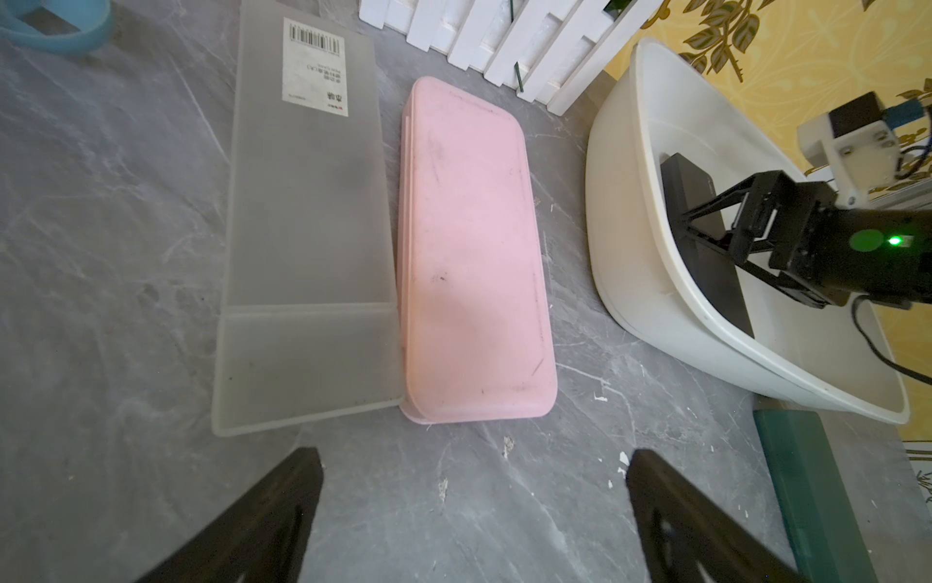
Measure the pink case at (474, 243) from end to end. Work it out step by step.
True span ≈ 19.7 cm
Opposite edges: (469, 94), (480, 419)
Span in the image = √((480 - 469)² + (419 - 94)²) = 325 px
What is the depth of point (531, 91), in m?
0.302
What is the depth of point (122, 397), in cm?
12.3
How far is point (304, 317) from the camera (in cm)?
13.8
